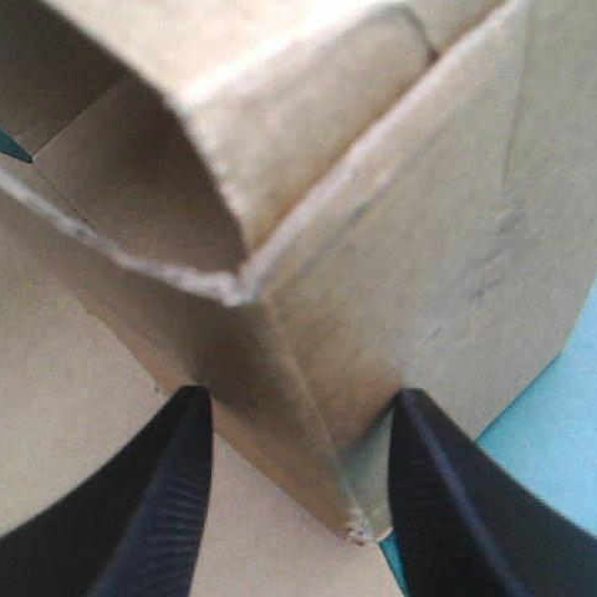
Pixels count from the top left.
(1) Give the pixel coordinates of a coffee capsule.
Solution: Coffee capsule not visible
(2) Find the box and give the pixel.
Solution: (470, 224)
